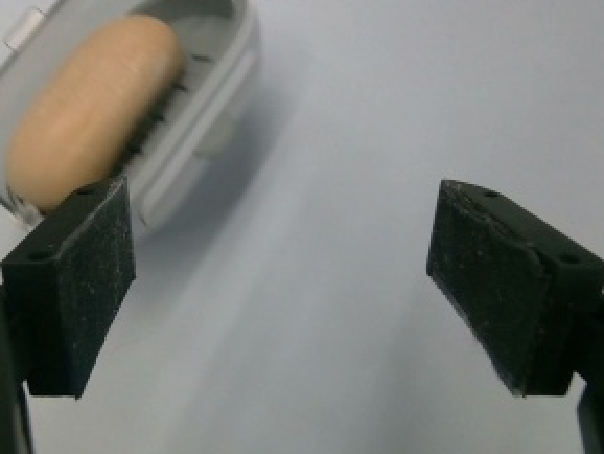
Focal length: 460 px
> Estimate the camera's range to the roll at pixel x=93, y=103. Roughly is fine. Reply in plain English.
Estimated at 154 mm.
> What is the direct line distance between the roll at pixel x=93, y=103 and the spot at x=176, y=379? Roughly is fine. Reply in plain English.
I get 119 mm.
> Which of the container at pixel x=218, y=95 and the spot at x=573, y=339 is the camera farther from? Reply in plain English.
The container at pixel x=218, y=95 is deeper.
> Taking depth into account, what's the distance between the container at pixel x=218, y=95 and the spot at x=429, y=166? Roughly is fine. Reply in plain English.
Around 112 mm, point to point.
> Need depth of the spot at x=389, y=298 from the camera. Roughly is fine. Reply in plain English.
The spot at x=389, y=298 sits about 208 mm away.
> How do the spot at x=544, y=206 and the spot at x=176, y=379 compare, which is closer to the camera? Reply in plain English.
The spot at x=176, y=379 is closest.
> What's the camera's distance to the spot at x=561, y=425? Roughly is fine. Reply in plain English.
About 198 mm from the camera.
